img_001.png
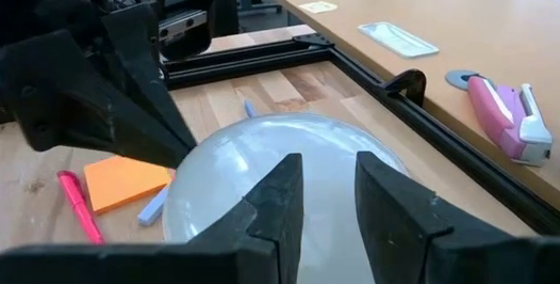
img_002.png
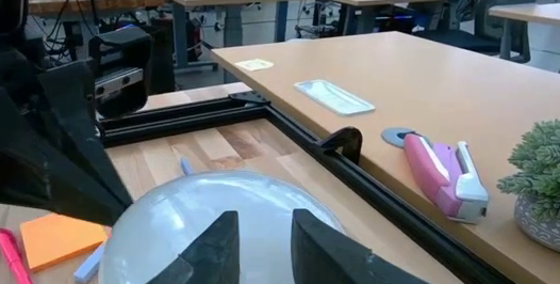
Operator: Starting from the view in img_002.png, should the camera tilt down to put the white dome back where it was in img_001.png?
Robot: yes
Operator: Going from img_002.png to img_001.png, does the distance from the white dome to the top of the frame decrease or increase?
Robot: decrease
